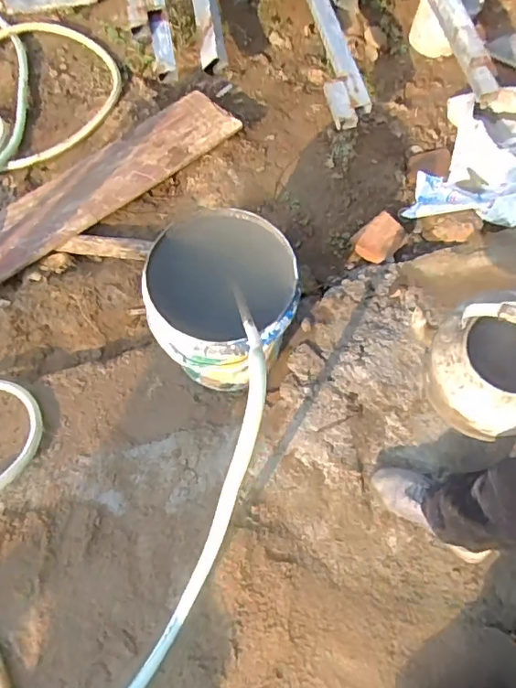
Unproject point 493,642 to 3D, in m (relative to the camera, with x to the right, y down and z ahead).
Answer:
(0.482, 0.611, 1.126)

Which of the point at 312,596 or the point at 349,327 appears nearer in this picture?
the point at 312,596

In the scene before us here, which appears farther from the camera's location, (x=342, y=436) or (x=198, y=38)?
(x=198, y=38)

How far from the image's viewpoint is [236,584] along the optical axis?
1.154 meters

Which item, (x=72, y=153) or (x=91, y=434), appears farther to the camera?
(x=72, y=153)

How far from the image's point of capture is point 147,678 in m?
1.071

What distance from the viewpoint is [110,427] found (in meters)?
1.325

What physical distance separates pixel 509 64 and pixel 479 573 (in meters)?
1.673

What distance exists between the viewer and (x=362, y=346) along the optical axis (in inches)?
55.42

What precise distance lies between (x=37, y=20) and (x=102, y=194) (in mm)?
729

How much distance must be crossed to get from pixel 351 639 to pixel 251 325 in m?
0.681

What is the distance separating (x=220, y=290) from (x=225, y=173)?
0.688m

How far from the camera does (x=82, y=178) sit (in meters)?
1.615

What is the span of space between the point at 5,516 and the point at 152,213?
2.937ft

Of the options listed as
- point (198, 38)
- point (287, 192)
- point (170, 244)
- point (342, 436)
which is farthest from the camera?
point (198, 38)

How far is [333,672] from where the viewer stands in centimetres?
110.0

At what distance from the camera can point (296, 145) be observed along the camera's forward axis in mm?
1717

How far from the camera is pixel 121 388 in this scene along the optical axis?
1360 millimetres

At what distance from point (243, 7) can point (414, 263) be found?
3.668ft

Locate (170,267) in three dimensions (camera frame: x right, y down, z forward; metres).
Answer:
(-0.174, -0.152, 1.093)

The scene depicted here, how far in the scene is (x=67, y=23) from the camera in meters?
1.824

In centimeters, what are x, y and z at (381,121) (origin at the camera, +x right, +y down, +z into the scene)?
(40.8, -73.4, 181.4)

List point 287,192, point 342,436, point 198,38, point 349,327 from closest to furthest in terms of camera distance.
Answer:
point 342,436, point 349,327, point 287,192, point 198,38
